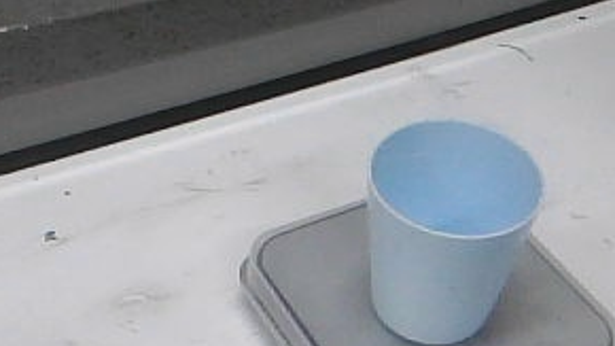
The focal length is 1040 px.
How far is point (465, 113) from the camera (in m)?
0.663
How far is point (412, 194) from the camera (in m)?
0.475
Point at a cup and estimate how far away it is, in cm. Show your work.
Pixel: (457, 192)
Edge pixels: (454, 122), (454, 342)
Span in pixels = 342 − 122 = 220 px
True span ≈ 9.9 cm
Depth = focal length × true span ÷ span in pixels = 1040 × 9.9 ÷ 220 = 46.8 cm
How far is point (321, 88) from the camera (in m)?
0.675
